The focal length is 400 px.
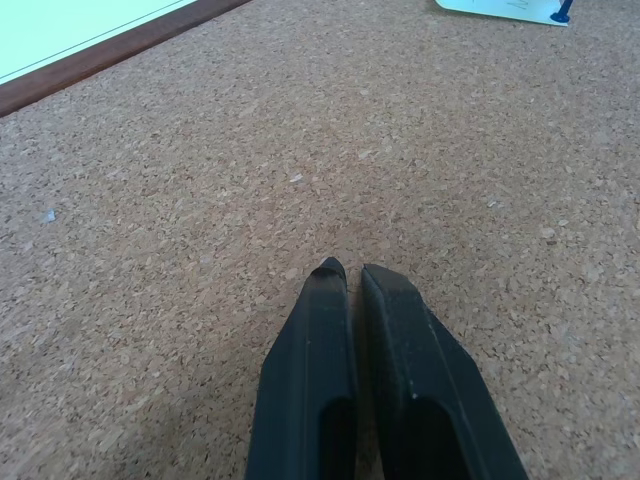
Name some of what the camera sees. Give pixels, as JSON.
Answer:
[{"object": "dark blue pushpin", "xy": [563, 13]}]

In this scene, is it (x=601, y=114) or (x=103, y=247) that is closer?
(x=103, y=247)

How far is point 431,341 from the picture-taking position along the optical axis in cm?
7.0

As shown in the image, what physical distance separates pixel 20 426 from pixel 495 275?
11.9 cm

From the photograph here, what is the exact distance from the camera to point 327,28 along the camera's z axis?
184 mm

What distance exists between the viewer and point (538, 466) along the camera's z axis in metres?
0.08

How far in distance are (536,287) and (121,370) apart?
106 millimetres

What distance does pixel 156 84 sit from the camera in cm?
16.0

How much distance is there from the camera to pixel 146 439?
84 mm

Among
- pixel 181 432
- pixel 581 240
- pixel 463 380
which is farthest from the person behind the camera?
pixel 581 240

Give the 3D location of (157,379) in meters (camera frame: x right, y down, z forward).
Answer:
(-0.038, 0.032, 0.091)

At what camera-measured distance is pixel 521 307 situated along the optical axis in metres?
0.10

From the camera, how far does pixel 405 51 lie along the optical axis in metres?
0.17

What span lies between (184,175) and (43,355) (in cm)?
6.4

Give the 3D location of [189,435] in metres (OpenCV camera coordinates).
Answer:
(-0.028, 0.042, 0.084)

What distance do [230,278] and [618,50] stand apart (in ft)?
0.63

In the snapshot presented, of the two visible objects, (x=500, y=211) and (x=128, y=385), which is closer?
(x=128, y=385)

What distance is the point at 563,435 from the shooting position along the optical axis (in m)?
0.08
